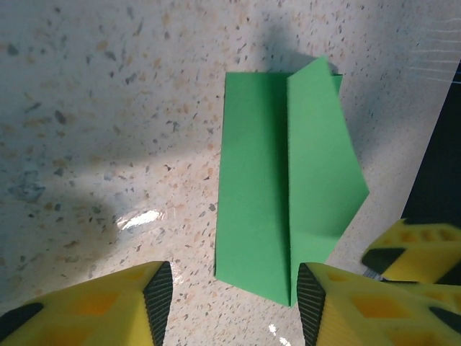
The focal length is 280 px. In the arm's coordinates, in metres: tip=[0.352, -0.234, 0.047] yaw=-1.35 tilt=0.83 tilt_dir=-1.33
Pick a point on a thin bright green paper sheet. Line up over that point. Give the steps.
Thin bright green paper sheet: pixel (293, 190)
Where the gripper would land: (171, 231)
Gap right in the image ≈ 0.081 m
Gap up in the image ≈ -0.012 m, ignoring height (the point only appears above the landing spot because of the viewpoint)
Image right, in the arm's axes = (cos(yaw), sin(yaw)) = (cos(-1.35), sin(-1.35)) = (0.219, -0.976)
Image up, in the arm's axes = (-sin(yaw), cos(yaw)) = (0.976, 0.219)
Move = gap right * image right + gap up * image up = 0.081 * (0.219, -0.976) + (-0.012) * (0.976, 0.219) = (0.006, -0.082) m
Target = tip + move = (0.352, -0.234) + (0.006, -0.082) = (0.358, -0.316) m
Length of the move = sqrt(0.006^2 + (-0.082)^2) = 0.082 m
Lined up already (within 0.02 m)? 0.082 >= 0.02, so no
